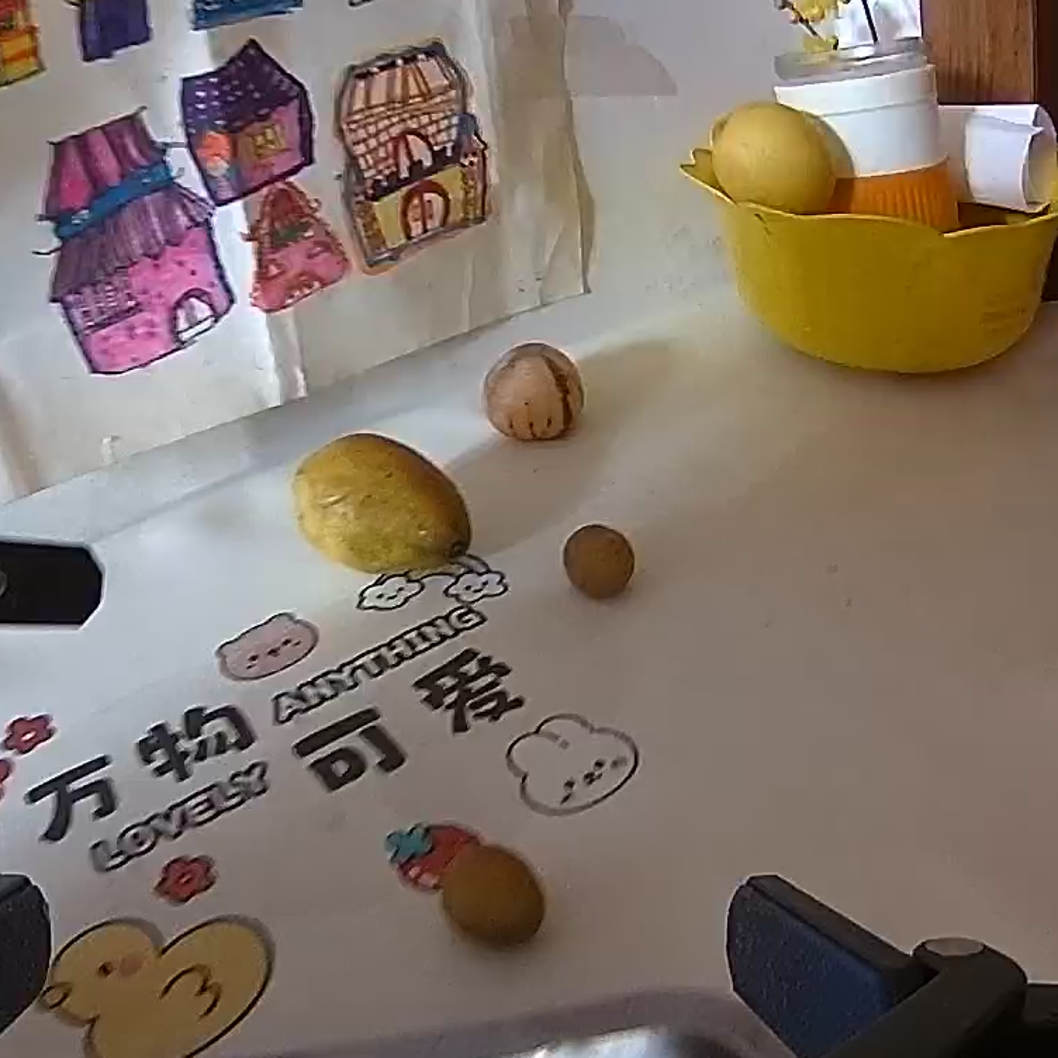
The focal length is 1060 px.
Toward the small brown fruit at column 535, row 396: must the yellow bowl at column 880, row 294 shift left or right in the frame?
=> left
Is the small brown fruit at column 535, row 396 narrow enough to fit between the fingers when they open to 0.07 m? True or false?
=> True.
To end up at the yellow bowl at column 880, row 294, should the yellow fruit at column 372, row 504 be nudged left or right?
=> right
